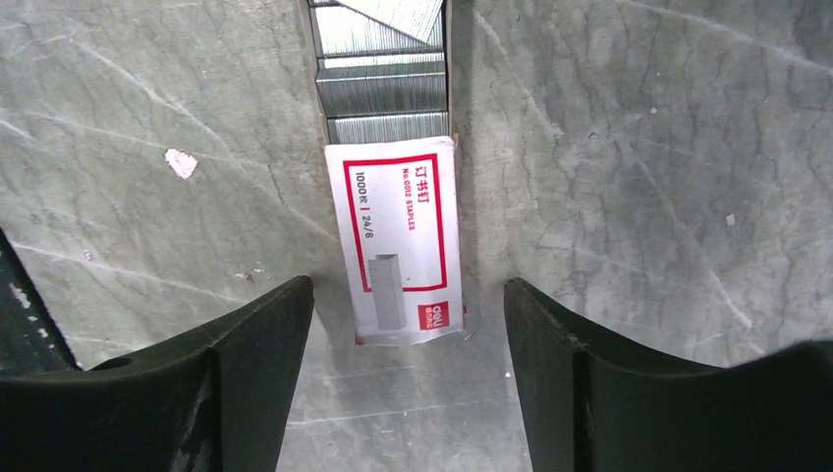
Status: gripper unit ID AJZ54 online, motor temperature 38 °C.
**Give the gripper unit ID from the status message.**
The gripper unit ID is AJZ54.

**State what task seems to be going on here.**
The gripper seems to be getting ready to pick up a box of staples.

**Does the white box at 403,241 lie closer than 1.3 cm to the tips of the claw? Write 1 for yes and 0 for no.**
0

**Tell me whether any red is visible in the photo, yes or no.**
Yes, some red is visible in the photo.

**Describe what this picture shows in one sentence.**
An open white and red box of staples lies on a gray, marble-patterned surface, with two black gripper fingers on either side of its lower end.

